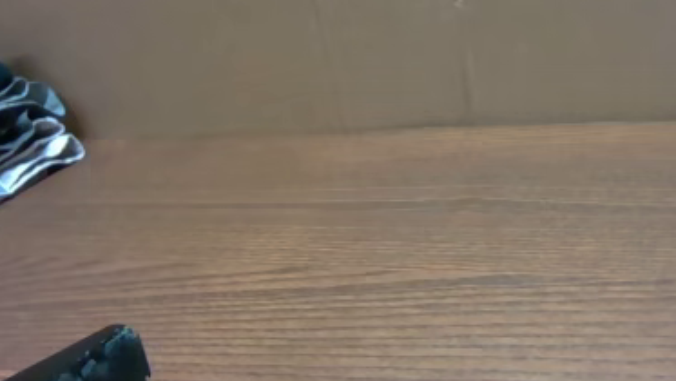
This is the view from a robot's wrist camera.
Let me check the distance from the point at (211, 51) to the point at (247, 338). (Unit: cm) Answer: ~38.7cm
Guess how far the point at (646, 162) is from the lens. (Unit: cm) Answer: ~49.0cm
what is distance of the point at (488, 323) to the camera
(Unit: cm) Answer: ~36.5cm
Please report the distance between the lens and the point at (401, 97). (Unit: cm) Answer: ~64.2cm
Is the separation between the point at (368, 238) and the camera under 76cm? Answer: yes
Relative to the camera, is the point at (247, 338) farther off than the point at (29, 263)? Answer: no
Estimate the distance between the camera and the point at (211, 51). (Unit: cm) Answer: ~68.4cm
